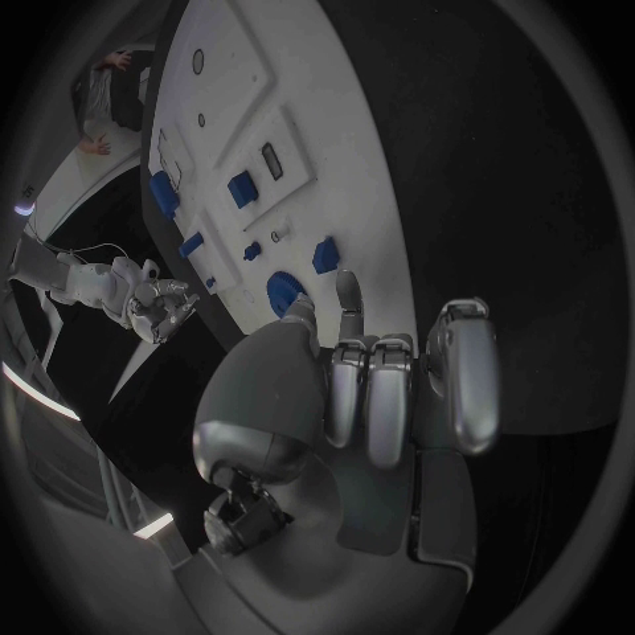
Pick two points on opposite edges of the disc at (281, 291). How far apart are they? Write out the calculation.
Physical size ≈ 4.1 cm
Edges: (270, 302), (296, 278)
Apparent size = sqrt((296 - 270)^2 + (302 - 278)^2) = 35 px
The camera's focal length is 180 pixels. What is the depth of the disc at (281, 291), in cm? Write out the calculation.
Distance = focal length * physical size / apparent size = 180 * 4.1 / 35 = 21.1 cm
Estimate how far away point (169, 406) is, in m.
0.876
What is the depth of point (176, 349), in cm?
91.9
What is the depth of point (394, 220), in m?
0.111
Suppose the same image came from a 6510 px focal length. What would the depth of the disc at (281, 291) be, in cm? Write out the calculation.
Distance = focal length * physical size / apparent size = 6510 * 4.1 / 35 = 762.6 cm
